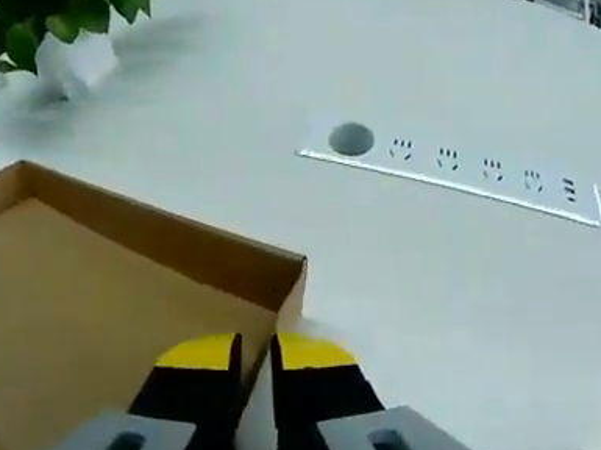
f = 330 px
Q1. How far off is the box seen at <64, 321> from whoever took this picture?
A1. 158 mm.

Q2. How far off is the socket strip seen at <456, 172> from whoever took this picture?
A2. 248 mm.

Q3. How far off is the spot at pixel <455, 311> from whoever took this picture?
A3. 190 mm.

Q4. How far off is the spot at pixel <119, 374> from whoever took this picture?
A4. 141 mm.

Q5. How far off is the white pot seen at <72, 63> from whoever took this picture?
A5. 371 mm.

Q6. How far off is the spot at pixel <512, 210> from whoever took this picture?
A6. 222 mm.

